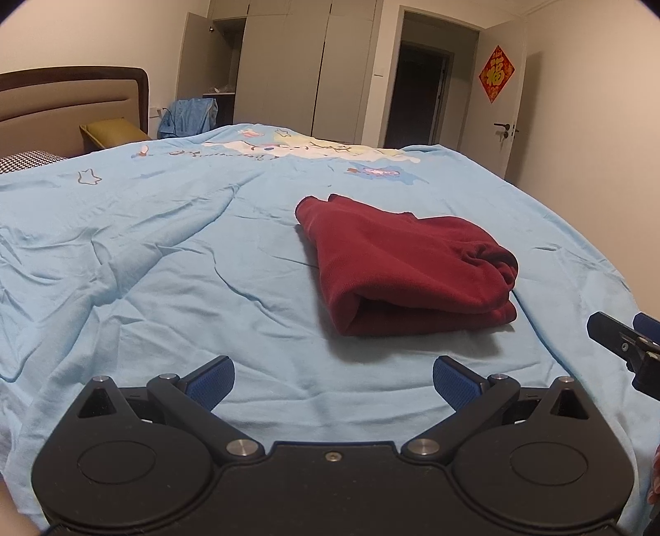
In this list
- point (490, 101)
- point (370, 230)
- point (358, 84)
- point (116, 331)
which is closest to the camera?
point (116, 331)

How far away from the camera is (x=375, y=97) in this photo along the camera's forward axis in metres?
2.545

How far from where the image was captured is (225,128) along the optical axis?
1.448 m

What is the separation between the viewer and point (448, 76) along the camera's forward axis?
131.33 inches

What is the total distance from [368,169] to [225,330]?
2.753 ft

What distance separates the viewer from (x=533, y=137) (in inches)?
79.57

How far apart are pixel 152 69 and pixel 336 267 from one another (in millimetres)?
2863

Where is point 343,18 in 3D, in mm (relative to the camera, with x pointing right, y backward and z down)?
(65, -2148, -2509)

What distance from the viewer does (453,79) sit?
130.89 inches

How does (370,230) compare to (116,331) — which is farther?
(370,230)

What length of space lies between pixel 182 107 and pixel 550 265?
9.545ft

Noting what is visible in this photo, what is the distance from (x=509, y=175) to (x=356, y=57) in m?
1.821

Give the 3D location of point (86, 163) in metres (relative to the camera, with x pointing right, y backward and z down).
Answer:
(-0.679, -0.584, -0.319)

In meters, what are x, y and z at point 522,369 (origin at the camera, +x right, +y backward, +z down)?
(0.175, -0.246, 0.083)

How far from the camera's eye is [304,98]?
2.577 metres

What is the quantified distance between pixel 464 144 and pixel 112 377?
10.333 feet

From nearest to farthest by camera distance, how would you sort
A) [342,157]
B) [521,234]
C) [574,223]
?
[521,234] < [342,157] < [574,223]

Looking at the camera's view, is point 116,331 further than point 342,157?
No

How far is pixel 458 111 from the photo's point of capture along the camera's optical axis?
11.579ft

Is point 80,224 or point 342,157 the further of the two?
point 342,157

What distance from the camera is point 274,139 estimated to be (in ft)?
4.763

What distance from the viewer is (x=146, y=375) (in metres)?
0.187

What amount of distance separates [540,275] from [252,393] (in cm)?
46.1
